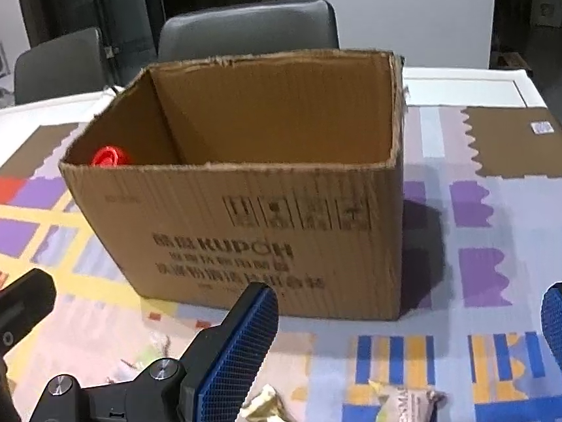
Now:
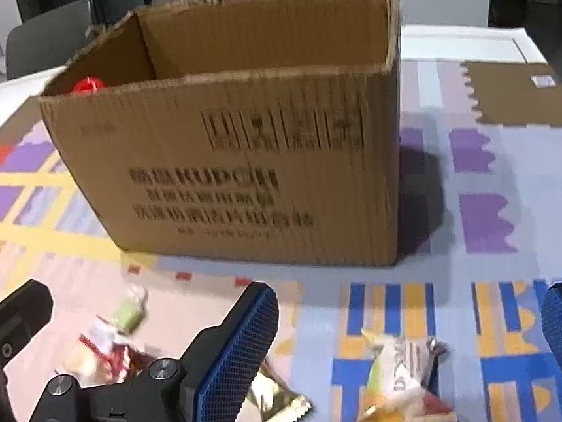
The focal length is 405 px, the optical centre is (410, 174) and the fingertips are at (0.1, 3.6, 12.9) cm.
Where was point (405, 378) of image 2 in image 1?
out of view
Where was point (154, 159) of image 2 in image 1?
[177, 229]
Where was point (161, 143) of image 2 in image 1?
[184, 216]
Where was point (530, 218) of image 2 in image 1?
[525, 272]
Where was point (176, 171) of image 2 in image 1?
[198, 240]
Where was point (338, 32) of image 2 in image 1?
[345, 99]
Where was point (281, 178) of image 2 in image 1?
[295, 250]
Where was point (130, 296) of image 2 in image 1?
[153, 343]
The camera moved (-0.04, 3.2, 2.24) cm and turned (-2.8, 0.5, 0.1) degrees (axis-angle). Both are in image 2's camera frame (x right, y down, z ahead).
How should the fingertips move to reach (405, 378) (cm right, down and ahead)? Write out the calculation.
Same point in image 1: out of view, so can't triangulate
Depth ~ 18.2 cm
Right of the camera ~ -0.2 cm
Down from the camera ~ 10.1 cm
From the fingertips = (right, down, depth) - fingertips = (-0.2, 10.1, 18.2) - (0.1, 3.6, 12.9) = (-0.3, 6.5, 5.3) cm
If I closed now, would that point be between the fingertips? no
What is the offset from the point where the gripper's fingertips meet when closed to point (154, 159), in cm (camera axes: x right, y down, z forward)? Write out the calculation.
Same point in image 1: (177, 229)
Lens distortion: too large to triangulate
Depth ~ 19.9 cm
Right of the camera ~ -14.7 cm
Down from the camera ~ -0.8 cm
From the fingertips = (right, down, depth) - fingertips = (-14.7, -0.8, 19.9) - (0.1, 3.6, 12.9) = (-14.8, -4.4, 7.0) cm
If I closed now, would that point be between the fingertips? no
